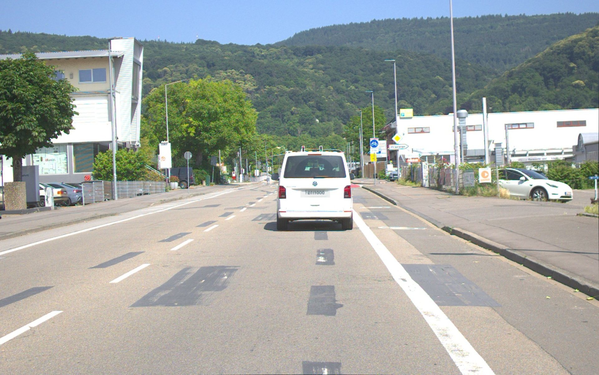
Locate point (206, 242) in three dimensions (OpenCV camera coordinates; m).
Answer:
(-1.95, 1.26, 22.95)

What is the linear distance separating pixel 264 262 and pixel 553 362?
961 cm

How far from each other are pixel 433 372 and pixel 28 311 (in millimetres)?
5746

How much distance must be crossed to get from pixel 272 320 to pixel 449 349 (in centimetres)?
238

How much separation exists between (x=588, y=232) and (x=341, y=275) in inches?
275

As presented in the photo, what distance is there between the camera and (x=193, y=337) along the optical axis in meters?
9.64

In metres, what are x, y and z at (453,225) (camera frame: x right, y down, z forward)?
(4.08, 1.08, 27.96)

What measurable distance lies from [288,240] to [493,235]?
437 cm

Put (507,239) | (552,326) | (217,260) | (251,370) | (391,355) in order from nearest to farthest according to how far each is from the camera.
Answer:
(251,370), (391,355), (552,326), (217,260), (507,239)

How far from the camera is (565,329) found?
1023cm

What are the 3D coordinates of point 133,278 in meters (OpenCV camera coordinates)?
(-2.40, 1.37, 15.65)

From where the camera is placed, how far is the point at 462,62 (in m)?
46.3

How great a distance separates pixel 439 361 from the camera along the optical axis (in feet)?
27.7

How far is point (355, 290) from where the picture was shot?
13690 mm

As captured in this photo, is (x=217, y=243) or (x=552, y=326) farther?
(x=217, y=243)

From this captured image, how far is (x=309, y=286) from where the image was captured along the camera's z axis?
14337 millimetres

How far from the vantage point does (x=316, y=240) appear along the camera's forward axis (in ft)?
76.0

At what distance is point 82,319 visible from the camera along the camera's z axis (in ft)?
36.8

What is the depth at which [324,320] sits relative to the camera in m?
10.7

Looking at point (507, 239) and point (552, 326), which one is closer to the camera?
point (552, 326)

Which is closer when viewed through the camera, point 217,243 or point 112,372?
point 112,372

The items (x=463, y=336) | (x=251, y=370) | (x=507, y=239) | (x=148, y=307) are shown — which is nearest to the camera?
(x=251, y=370)

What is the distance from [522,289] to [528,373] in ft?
18.7
